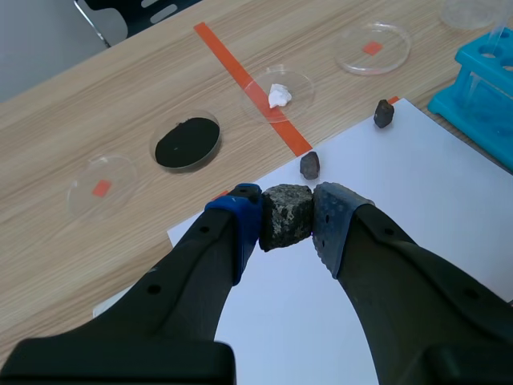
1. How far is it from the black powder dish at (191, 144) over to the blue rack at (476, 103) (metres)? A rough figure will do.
0.30 m
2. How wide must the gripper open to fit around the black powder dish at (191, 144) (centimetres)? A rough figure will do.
8 cm
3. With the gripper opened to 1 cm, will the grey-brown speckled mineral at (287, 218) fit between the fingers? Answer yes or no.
no
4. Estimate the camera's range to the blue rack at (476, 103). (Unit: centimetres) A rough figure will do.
30 cm
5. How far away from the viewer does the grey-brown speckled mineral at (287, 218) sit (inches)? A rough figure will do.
5 in
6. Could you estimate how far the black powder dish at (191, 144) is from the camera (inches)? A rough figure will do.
15 in
